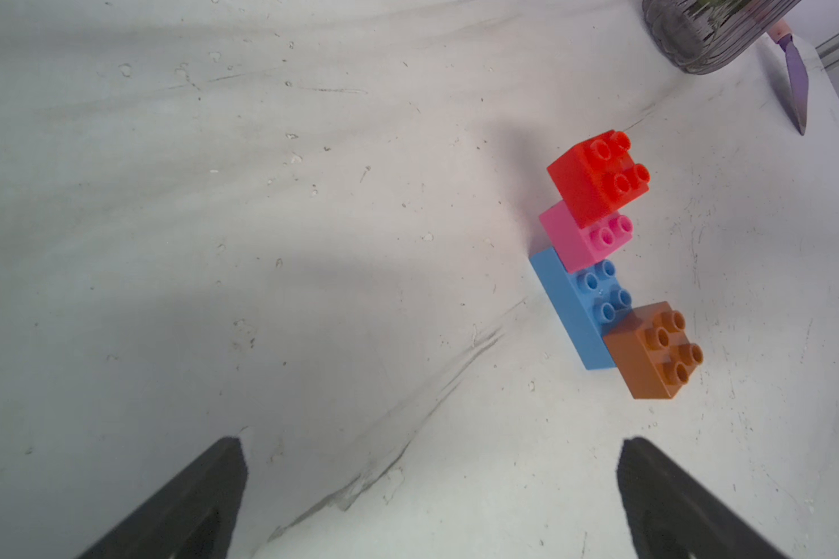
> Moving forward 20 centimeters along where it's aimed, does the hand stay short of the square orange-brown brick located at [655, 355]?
no
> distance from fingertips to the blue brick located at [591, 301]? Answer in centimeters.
12.6
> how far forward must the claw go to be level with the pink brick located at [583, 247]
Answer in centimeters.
9.5
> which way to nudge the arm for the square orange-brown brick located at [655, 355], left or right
right
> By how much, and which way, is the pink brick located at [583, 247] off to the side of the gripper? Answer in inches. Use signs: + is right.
2.7
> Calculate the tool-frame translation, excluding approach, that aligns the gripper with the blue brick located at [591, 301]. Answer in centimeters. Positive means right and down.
[7.8, 2.3]
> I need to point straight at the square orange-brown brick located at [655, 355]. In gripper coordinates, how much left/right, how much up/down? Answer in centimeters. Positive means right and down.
[9.9, 3.2]
